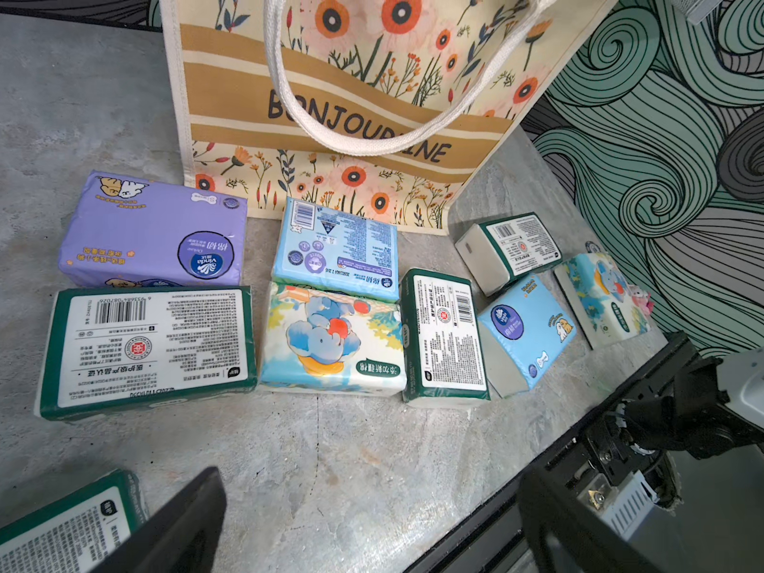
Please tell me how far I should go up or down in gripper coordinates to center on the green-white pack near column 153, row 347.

The up/down move of the end effector in its own frame that lines it up with the green-white pack near column 153, row 347 is 0.059 meters down.

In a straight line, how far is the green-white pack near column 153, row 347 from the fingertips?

The fingertips are 0.227 meters from the green-white pack near column 153, row 347.

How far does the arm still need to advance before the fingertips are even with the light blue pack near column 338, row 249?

Roughly 0.264 meters.

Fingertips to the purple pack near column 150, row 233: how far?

About 0.286 meters.

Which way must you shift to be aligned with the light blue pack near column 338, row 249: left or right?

left

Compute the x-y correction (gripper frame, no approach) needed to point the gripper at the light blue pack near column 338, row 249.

In the gripper frame, pointing the fingers straight at the light blue pack near column 338, row 249 calls for a shift of 0.036 meters left and 0.029 meters down.

